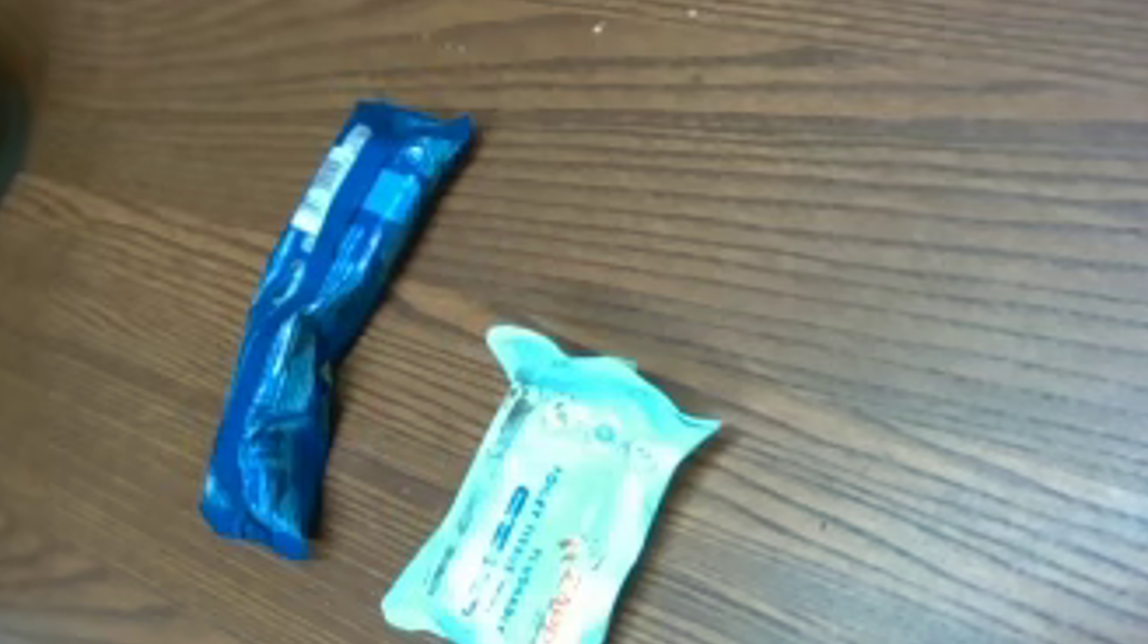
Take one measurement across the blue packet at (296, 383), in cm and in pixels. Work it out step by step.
Real size ≈ 18.4 cm
Endpoints: (237, 537), (404, 110)
Size in the image = √((404 - 237)² + (537 - 110)²) = 458 px
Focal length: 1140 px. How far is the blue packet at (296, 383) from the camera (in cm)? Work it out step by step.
Distance = focal length · real size / size in the image = 1140 · 18.4 / 458 = 45.8 cm
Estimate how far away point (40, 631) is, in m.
0.525
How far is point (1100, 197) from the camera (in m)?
0.352
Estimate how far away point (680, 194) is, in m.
0.416
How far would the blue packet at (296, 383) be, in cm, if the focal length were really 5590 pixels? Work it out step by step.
Distance = focal length · real size / size in the image = 5590 · 18.4 / 458 = 224.6 cm
